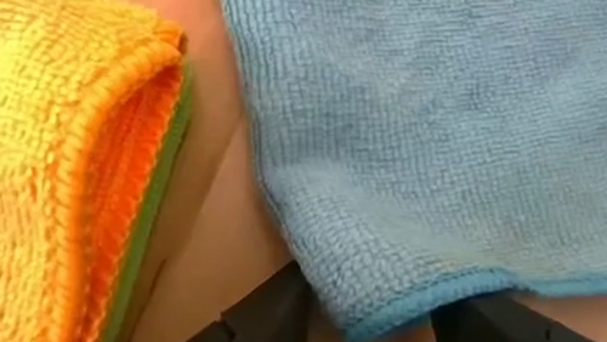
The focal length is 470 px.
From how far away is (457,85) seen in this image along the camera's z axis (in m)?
0.11

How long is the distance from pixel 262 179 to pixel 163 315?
0.115 ft

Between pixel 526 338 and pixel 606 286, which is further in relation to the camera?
pixel 606 286

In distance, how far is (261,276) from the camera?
100mm

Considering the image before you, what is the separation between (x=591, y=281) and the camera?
9.8 cm

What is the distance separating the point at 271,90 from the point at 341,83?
0.02 meters

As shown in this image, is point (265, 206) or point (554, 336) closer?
point (554, 336)

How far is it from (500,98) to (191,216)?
78mm

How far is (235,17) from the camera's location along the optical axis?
0.11 metres

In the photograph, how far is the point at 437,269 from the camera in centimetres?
8.4

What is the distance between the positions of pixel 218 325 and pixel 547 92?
0.09m

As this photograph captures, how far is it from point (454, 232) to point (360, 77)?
4.1 centimetres

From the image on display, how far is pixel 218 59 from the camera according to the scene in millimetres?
107

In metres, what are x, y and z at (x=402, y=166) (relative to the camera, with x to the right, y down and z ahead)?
(0.023, -0.001, 0.105)

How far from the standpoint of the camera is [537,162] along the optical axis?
10.7 cm

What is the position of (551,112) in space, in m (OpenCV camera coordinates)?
(0.061, -0.014, 0.111)

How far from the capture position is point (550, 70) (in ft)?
0.37

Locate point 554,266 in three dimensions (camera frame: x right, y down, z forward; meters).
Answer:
(0.056, 0.021, 0.099)

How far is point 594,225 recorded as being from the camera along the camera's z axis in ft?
0.34

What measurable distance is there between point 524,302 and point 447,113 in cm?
4.7

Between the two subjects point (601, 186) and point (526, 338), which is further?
point (601, 186)
